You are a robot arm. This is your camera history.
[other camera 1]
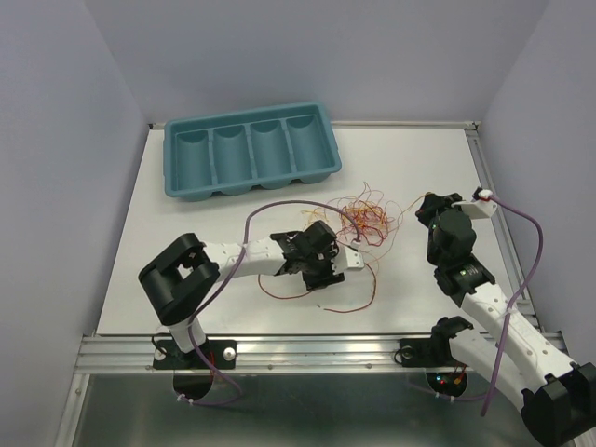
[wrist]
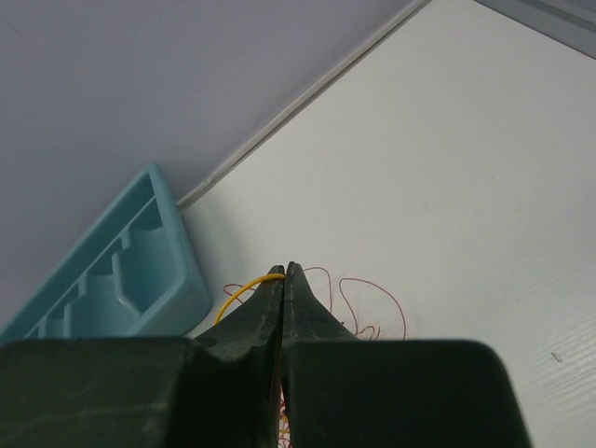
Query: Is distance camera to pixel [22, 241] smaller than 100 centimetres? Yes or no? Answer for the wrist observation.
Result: Yes.
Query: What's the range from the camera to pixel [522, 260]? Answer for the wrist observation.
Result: The depth is 30.6 centimetres.
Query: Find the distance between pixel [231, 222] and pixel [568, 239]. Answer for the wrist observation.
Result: Roughly 41.8 centimetres.
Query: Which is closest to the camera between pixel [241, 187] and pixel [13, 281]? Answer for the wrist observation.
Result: That would be pixel [241, 187].
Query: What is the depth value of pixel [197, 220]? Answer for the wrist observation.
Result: 61.9 centimetres, roughly.
